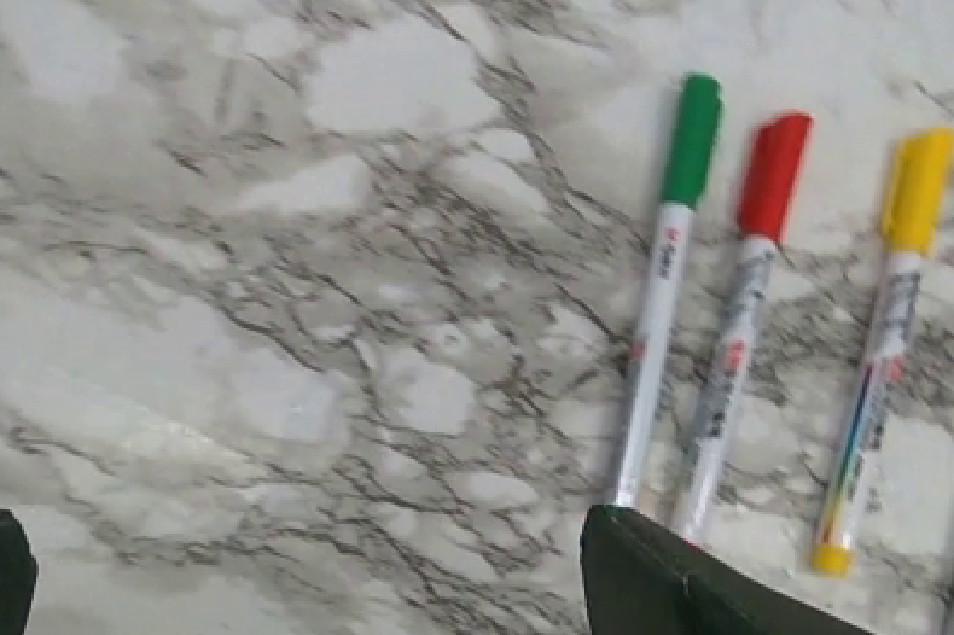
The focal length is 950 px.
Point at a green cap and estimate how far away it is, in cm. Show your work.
Pixel: (696, 119)
Endpoints: (680, 204), (705, 76)
Apparent size = √((705 - 680)² + (204 - 76)²) = 130 px
Physical size ≈ 4.0 cm
Distance from the camera = focal length × physical size / apparent size = 950 × 4.0 / 130 = 29.2 cm
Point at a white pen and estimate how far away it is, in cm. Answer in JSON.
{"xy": [778, 146], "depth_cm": 28.2}
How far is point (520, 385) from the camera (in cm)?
27.9
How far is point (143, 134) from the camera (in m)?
0.282
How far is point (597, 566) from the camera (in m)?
0.141
